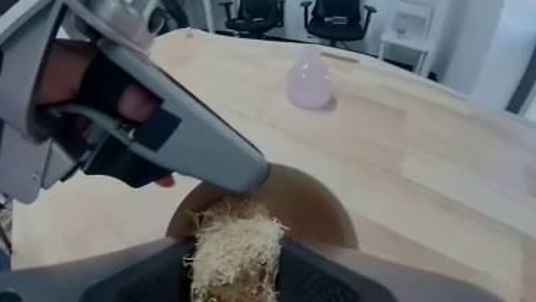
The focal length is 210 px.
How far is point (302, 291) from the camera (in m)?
0.072
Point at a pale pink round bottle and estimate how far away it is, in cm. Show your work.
Pixel: (309, 83)
Edges: (309, 45), (309, 107)
Apparent size = 107 - 45 = 62 px
Real size ≈ 9.9 cm
Distance = focal length · real size / apparent size = 210 · 9.9 / 62 = 33.5 cm
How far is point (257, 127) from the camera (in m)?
0.317
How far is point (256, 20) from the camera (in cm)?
205.5
